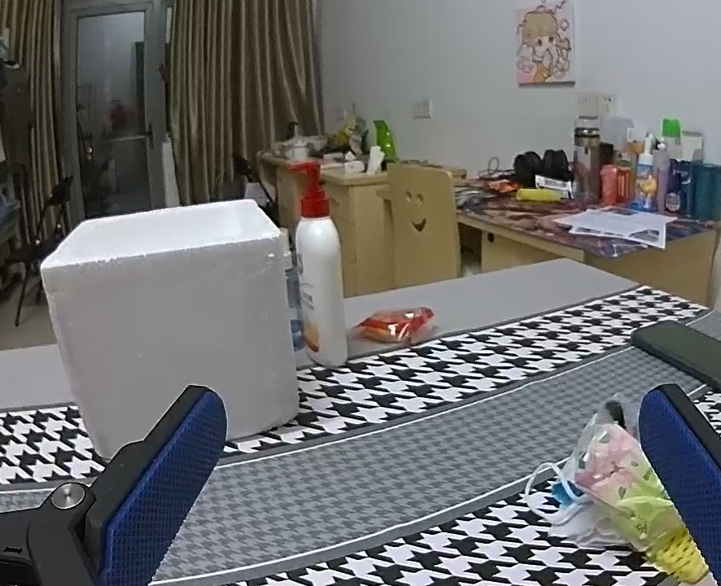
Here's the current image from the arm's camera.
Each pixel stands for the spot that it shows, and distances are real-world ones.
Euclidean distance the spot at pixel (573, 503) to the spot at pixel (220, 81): 3.88 metres
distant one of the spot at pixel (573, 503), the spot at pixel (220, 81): the spot at pixel (220, 81)
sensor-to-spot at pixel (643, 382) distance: 0.42 metres
